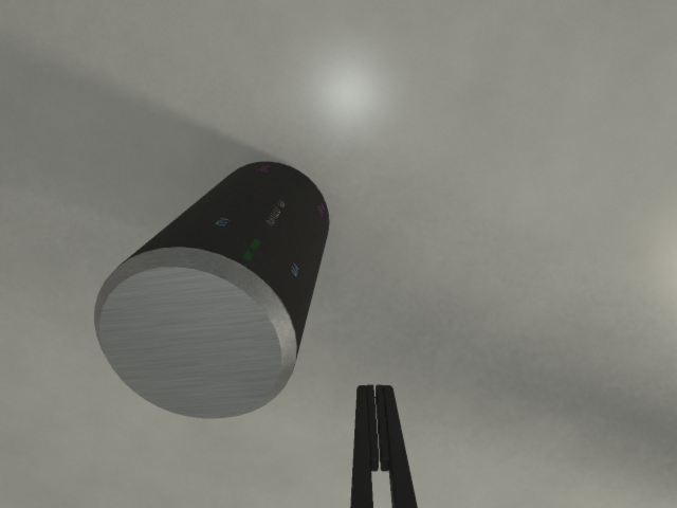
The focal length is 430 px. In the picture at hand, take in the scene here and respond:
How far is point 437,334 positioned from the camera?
0.270m

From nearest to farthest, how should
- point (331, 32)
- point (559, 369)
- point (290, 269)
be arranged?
point (290, 269), point (331, 32), point (559, 369)

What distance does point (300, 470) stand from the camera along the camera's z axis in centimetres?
33.1

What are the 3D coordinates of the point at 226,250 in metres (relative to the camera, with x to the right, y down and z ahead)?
(-0.034, -0.001, 0.128)

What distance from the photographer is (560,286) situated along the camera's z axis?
0.250m

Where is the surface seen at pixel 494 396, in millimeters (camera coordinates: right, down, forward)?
(105, 96, 287)

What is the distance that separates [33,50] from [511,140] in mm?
247

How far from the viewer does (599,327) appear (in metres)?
0.259

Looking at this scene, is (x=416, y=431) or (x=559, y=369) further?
(x=416, y=431)

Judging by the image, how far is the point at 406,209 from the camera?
0.777ft

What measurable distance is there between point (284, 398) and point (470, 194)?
0.614 feet

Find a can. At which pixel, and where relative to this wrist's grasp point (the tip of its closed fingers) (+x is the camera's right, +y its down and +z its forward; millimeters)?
[219, 295], offset (-47, -35, -23)

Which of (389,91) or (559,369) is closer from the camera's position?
(389,91)

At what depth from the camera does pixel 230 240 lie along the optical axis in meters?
0.134

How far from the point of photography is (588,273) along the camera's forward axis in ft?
0.804

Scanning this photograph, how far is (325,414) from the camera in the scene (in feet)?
1.000

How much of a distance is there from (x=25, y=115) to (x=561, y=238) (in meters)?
0.300

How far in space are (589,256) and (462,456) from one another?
0.171 metres
